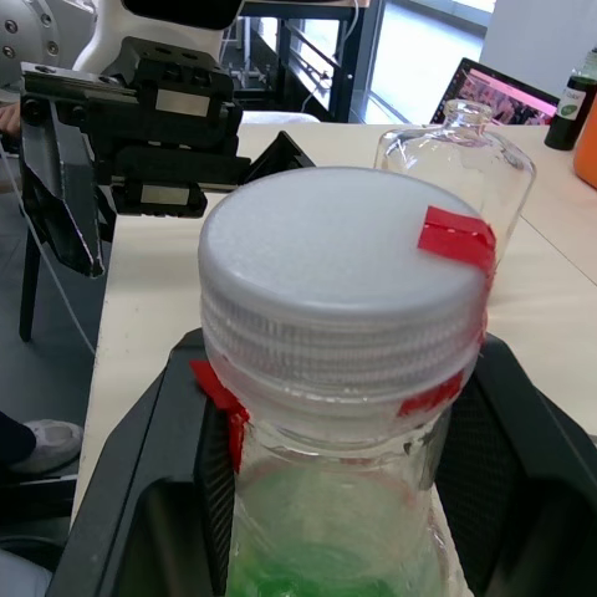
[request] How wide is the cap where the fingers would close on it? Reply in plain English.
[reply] I'd estimate 0.036 m.
